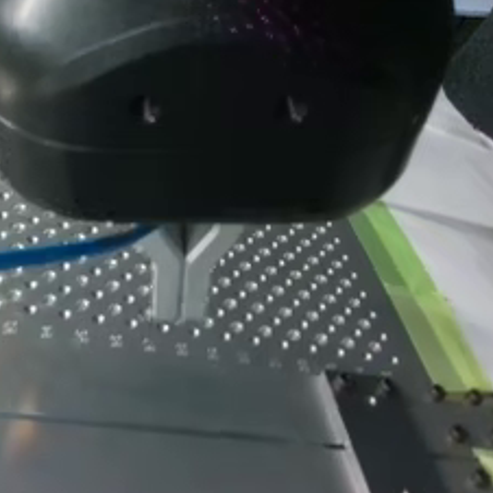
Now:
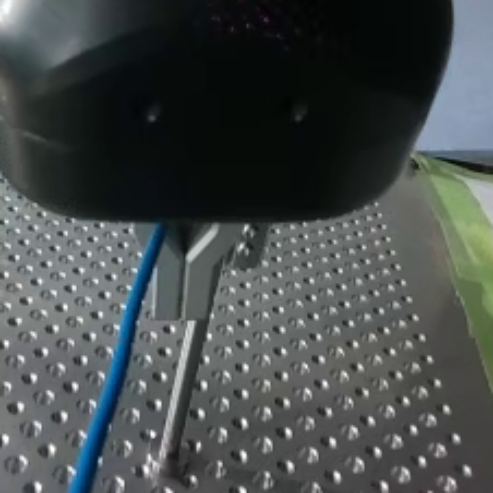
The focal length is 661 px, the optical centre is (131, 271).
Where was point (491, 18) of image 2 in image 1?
out of view
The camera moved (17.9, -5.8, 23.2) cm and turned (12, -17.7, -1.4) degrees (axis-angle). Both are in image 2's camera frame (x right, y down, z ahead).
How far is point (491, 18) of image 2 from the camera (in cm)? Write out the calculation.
In image 1: out of view, so can't triangulate
Estimated depth ≈ 72.8 cm
